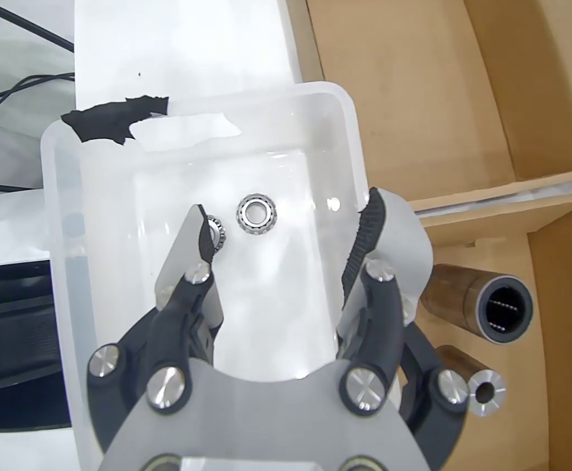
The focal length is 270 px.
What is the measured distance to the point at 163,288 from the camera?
8.8 cm

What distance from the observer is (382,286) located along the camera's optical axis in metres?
0.083

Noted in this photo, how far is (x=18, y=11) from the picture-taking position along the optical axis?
734mm

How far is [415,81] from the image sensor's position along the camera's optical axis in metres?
0.251

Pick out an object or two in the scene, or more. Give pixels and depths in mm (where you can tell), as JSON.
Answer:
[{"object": "clear plastic bin", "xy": [264, 89]}, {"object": "ribbed steel roller bearing", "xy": [257, 213], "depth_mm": 246}]

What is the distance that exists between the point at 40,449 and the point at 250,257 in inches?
22.98

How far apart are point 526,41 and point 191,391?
358mm

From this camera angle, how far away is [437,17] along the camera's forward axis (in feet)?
0.820

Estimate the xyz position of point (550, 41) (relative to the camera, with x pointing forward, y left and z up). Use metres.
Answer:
(0.196, -0.232, 0.167)

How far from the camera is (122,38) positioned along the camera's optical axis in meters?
0.238

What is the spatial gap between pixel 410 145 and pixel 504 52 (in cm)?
13.3

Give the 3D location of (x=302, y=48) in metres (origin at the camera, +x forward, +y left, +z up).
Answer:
(0.216, -0.014, 0.165)

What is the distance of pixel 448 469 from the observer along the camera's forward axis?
0.260 m

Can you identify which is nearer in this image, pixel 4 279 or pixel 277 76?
pixel 277 76

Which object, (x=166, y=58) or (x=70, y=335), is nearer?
(x=70, y=335)

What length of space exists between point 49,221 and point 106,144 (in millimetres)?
68

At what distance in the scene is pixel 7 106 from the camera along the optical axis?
0.330 meters
